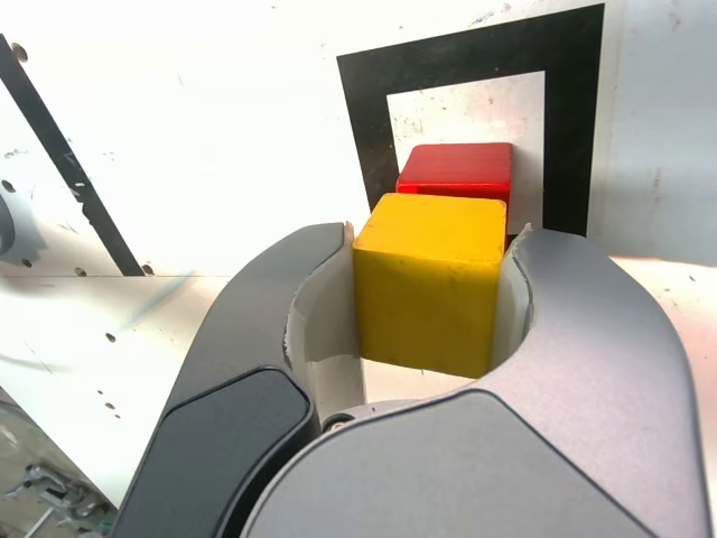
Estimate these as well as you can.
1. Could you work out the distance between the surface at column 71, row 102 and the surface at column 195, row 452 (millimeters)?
around 240 mm
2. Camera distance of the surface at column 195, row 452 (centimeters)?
around 6.4 cm
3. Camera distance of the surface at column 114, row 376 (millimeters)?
around 393 mm
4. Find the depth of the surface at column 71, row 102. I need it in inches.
around 9.1 in
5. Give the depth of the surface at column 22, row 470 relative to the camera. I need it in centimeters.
around 289.8 cm
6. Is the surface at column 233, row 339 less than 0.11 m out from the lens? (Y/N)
Y
